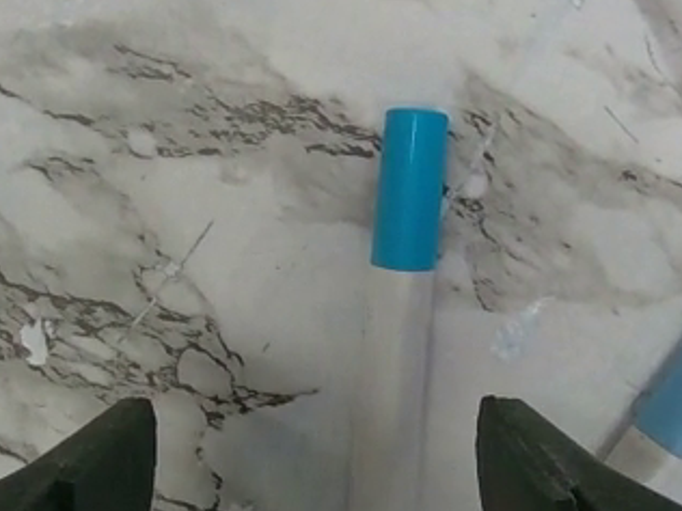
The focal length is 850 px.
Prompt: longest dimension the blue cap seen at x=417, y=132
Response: 0.030 meters

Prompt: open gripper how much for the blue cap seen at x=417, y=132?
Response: 0.012 meters

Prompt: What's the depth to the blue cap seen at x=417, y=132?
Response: 0.159 meters

